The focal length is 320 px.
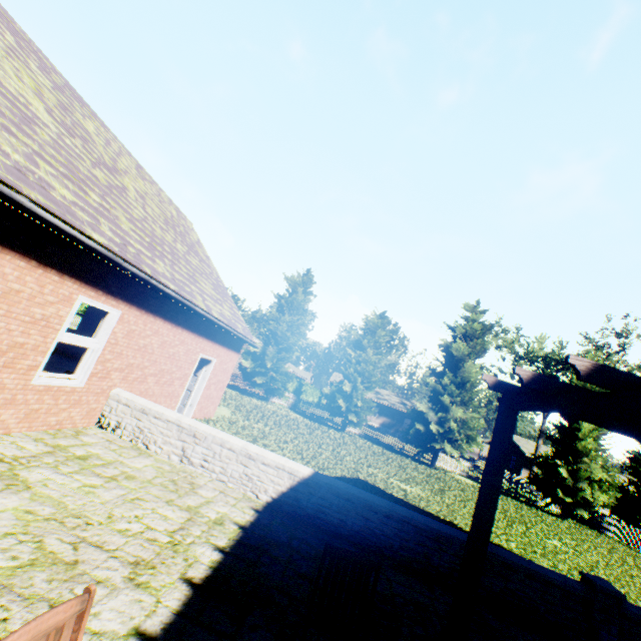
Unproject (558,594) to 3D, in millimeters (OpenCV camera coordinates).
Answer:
(4010, 4617, 5402)

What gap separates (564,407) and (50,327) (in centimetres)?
694

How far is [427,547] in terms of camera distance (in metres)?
5.73

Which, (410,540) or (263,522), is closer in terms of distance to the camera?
(263,522)

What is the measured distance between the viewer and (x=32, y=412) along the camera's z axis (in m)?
5.35

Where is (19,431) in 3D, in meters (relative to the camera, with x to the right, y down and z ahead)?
(-4.92, 1.81, 5.24)

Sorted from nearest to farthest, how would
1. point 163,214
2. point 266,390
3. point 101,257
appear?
point 101,257 → point 163,214 → point 266,390

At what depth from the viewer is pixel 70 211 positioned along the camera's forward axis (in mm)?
4863

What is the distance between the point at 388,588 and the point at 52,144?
9069 mm

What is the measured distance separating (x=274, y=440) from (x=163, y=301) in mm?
7337

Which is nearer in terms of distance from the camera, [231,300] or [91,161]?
[91,161]

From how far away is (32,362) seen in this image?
16.7ft

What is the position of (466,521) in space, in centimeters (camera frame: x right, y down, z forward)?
(495, 682, 1088)

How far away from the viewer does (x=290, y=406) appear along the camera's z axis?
93.7 ft

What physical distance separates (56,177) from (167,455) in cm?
531

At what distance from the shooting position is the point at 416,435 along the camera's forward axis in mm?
24625

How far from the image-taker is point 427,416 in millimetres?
24312

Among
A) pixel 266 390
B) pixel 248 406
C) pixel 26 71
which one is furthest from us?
pixel 266 390

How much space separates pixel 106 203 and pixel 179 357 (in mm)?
4287

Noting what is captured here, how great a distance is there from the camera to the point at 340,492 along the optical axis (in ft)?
19.9

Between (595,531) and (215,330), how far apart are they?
1174 inches

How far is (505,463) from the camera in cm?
361

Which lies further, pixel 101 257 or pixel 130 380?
pixel 130 380
